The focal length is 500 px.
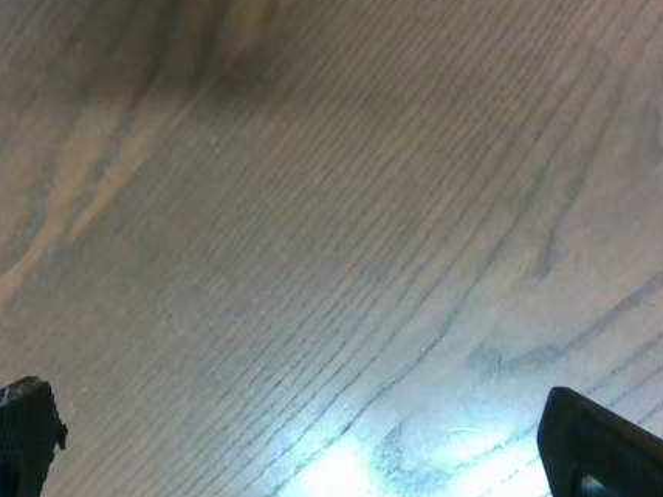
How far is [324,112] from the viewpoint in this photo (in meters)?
0.24

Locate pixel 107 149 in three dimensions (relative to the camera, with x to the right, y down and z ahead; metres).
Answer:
(-0.109, -0.048, 0.236)

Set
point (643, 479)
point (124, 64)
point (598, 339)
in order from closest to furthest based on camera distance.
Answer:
point (643, 479), point (124, 64), point (598, 339)

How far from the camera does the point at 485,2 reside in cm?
24.1

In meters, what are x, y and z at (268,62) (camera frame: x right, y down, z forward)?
(-0.030, -0.089, 0.237)

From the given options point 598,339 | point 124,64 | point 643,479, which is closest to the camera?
point 643,479

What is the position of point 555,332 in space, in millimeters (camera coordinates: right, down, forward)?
(108, 41, 254)

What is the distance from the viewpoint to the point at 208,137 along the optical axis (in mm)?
238

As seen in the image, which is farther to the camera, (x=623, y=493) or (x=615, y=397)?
(x=615, y=397)

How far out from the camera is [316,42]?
0.24m

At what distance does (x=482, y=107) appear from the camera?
244mm

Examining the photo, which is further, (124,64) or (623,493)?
(124,64)

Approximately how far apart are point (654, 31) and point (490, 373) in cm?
18.0

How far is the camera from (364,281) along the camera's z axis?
0.25 m

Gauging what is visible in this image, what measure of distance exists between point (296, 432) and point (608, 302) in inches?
6.50

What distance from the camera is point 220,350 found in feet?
0.81

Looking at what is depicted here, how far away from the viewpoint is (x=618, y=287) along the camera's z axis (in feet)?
0.83

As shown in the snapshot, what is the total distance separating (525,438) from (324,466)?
0.331ft

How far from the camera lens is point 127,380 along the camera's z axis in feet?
0.81

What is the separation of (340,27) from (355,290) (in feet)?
0.41

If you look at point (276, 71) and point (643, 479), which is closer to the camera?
point (643, 479)

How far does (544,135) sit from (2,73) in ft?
0.87

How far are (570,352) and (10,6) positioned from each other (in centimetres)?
32.1
